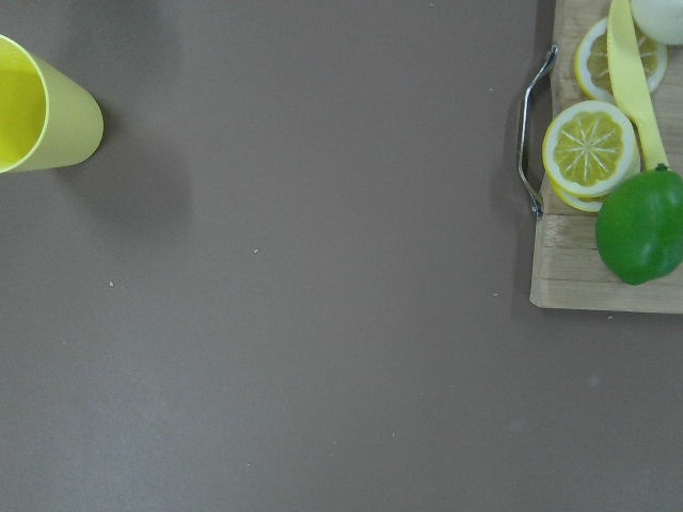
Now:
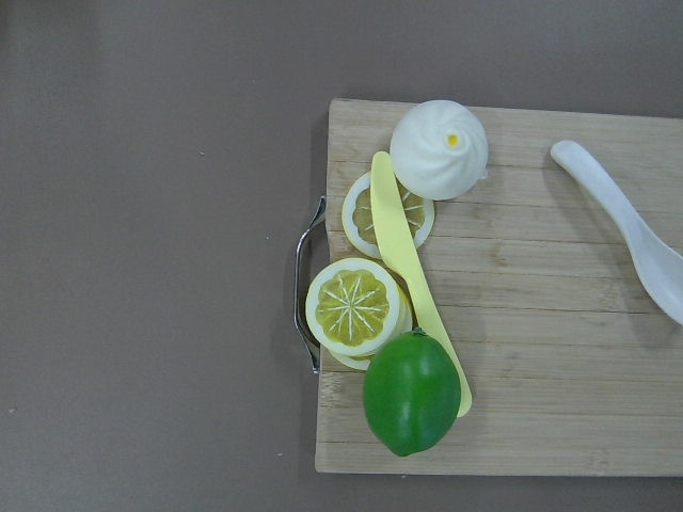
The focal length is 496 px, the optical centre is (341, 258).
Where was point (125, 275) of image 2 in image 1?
[358, 126]
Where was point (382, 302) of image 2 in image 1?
[617, 144]
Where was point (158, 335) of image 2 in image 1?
[388, 182]
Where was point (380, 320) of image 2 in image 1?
[614, 162]
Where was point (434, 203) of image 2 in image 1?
[668, 49]
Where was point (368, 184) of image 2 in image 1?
[604, 29]
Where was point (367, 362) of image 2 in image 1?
[595, 203]
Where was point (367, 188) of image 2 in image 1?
[603, 34]
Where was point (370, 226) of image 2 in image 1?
[604, 72]
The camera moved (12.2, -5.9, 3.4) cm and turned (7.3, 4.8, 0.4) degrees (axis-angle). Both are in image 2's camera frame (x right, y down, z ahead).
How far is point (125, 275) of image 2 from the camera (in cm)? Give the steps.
In image 1: (358, 126)
Lens distortion: small
Corrected for the turn = (358, 126) rotated by (-7.3, -4.8, -0.4) degrees = (316, 192)
Shift in x = 316 − 125 = 191 px
Pixels from centre = 316 − 341 = -25 px
Depth = (focal length × move right − pixels from centre × move ahead) ÷ shift = (496 × 12.2 − (-25) × 3.4) ÷ 191 = (6051.2 − (-85)) ÷ 191 = 6136.2 ÷ 191 = 32.1 cm
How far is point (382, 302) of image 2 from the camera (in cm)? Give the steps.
In image 1: (617, 144)
Lens distortion: small
Corrected for the turn = (617, 144) rotated by (-7.3, -4.8, -0.4) degrees = (559, 211)
Shift in x = 559 − 382 = 177 px
Pixels from centre = 559 − 341 = 218 px
Depth = (focal length × move right − pixels from centre × move ahead) ÷ shift = (496 × 12.2 − 218 × 3.4) ÷ 177 = (6051.2 − 741.2) ÷ 177 = 5310 ÷ 177 = 30.0 cm
